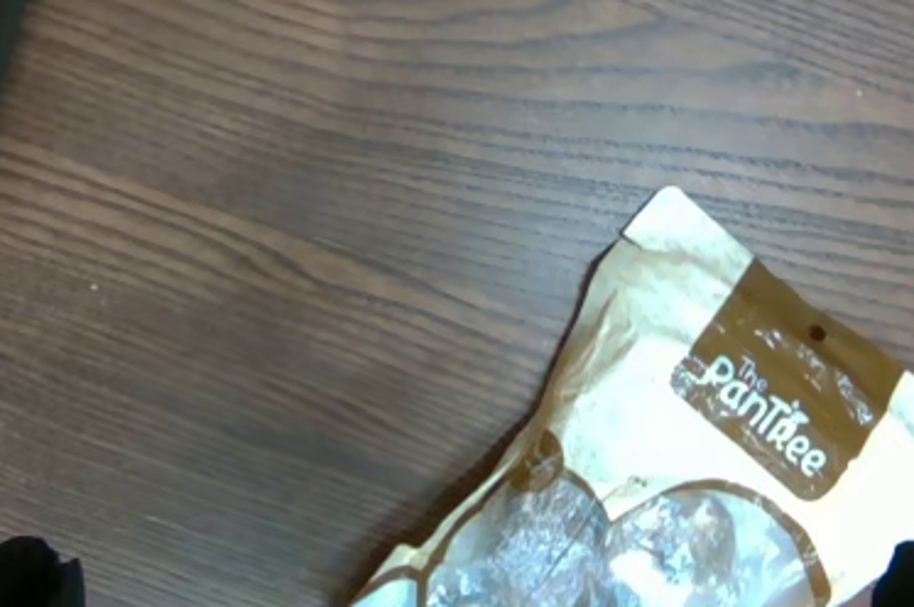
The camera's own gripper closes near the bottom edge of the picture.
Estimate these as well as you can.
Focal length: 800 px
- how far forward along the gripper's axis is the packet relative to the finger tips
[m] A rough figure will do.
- Estimated 0.16 meters.
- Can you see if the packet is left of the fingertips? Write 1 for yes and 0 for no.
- 0
